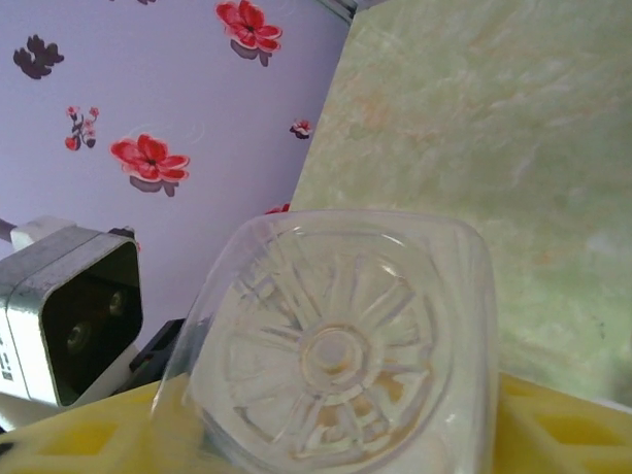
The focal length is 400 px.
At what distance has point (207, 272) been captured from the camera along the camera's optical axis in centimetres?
72.1

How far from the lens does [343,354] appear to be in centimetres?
9.7

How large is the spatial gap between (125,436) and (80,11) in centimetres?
66.0

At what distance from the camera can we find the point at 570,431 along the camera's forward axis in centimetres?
6.9

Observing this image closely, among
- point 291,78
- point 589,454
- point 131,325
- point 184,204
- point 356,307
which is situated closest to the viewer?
point 589,454

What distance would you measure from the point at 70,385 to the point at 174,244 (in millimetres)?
591

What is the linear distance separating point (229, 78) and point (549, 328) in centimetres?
59.1

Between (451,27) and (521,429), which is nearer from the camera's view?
(521,429)

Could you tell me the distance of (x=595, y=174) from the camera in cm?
31.1

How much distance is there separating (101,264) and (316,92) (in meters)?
0.696

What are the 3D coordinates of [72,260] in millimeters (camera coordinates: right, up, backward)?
(-70, -7, -115)

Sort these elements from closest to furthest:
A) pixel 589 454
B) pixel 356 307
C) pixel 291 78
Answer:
pixel 589 454 < pixel 356 307 < pixel 291 78

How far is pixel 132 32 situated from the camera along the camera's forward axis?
58.6 cm

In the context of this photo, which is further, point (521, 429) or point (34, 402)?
point (34, 402)

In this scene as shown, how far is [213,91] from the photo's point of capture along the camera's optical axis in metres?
0.661

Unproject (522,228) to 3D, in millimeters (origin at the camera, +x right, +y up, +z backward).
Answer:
(182, 8, -348)

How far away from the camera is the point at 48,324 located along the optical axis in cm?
10.3

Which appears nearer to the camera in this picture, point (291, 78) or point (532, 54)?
point (532, 54)

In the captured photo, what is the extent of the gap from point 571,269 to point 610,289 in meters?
0.030

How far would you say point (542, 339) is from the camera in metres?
0.312

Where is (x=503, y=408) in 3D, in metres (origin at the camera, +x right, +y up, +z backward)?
(0.036, -0.033, -0.075)

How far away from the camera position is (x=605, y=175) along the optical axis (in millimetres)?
305

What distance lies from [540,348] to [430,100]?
307mm
